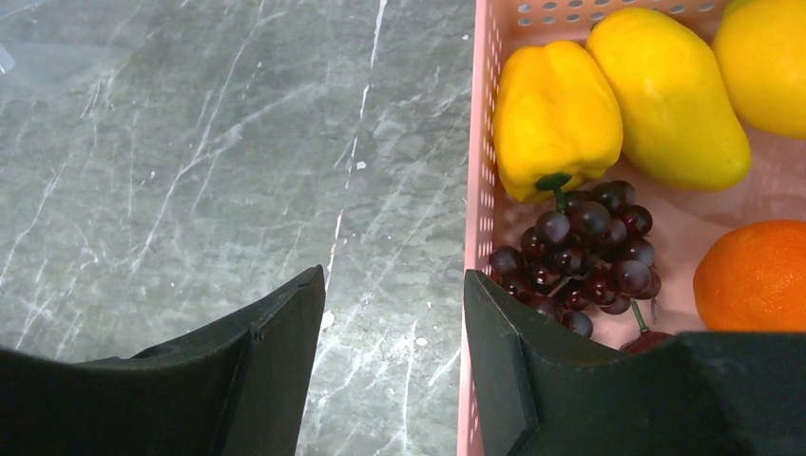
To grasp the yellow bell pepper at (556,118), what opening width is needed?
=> Roughly 6.6 cm.
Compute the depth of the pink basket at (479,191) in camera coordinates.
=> Roughly 22.0 cm.
